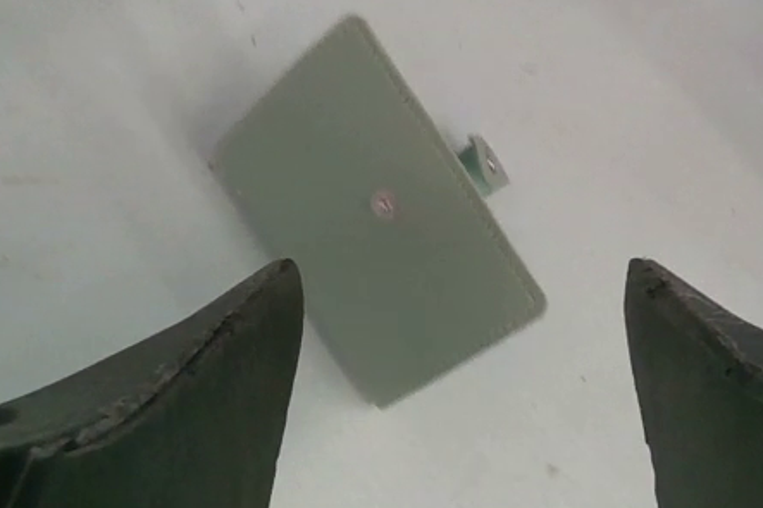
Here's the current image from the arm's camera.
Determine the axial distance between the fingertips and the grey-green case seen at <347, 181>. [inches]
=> 2.6 inches.
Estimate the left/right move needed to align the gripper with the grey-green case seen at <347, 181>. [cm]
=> Left: 3.7 centimeters.
